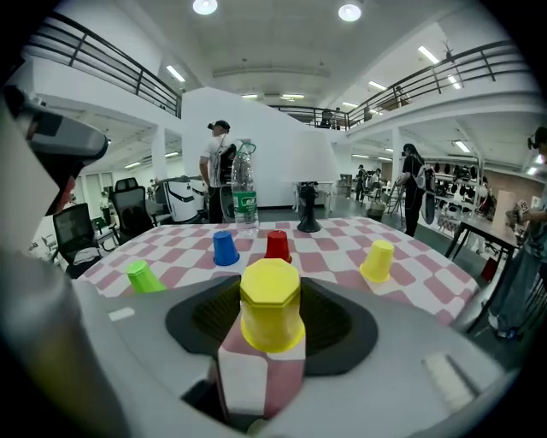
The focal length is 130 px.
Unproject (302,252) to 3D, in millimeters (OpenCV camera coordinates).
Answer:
(89, 105, 349)

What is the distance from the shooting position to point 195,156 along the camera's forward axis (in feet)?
8.84

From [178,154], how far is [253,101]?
3.49 metres

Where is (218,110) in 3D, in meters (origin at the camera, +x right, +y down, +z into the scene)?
(-1.227, -2.439, 2.401)

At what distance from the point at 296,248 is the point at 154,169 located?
313.1 cm

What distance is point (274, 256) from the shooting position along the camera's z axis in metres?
0.29

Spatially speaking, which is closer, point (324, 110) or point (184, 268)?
point (184, 268)

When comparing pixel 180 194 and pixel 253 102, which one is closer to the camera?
pixel 180 194

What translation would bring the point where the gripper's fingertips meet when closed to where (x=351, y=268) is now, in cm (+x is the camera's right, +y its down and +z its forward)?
(19.9, 7.2, 16.0)

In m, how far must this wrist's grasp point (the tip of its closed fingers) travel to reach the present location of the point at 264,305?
0.03

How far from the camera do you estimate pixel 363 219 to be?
0.56 m

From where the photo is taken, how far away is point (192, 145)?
2613 mm

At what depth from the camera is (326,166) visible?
36.4 cm

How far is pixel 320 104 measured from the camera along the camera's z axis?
16.376 ft

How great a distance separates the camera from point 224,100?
2329 mm

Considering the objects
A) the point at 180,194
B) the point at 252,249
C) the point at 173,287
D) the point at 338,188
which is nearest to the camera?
the point at 173,287

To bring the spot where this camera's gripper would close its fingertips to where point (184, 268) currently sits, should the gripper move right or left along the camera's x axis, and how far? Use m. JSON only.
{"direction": "left", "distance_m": 0.221}

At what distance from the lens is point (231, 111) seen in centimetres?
243.6

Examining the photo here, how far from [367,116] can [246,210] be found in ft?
17.56

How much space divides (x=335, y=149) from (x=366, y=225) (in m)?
5.26

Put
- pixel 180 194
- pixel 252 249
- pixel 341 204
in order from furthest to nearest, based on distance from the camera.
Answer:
pixel 341 204 > pixel 180 194 > pixel 252 249

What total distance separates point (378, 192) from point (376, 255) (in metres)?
3.70

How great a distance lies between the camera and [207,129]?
252.0 centimetres

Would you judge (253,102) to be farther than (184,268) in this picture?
Yes

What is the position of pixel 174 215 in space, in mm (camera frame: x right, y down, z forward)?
(-1676, -7, 1950)

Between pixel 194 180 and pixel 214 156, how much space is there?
1.61m

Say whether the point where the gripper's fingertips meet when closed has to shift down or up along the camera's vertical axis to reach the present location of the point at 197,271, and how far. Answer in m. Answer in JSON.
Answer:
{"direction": "down", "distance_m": 0.086}
